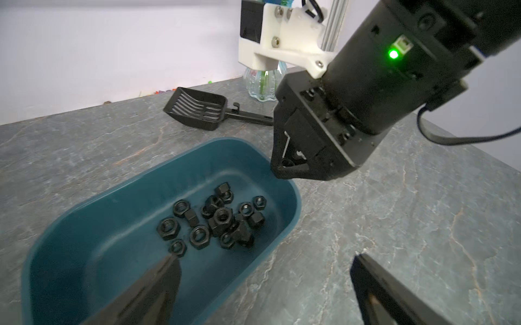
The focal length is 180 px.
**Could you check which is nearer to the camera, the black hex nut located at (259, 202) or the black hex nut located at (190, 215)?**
black hex nut located at (190, 215)

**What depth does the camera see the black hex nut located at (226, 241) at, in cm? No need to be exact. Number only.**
24

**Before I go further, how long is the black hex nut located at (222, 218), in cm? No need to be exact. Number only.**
3

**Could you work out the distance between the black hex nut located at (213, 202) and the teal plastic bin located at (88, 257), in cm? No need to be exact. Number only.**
15

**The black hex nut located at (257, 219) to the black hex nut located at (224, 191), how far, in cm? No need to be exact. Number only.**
6

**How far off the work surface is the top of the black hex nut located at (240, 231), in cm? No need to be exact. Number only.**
3

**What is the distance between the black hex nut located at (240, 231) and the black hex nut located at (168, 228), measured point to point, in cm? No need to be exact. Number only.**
10

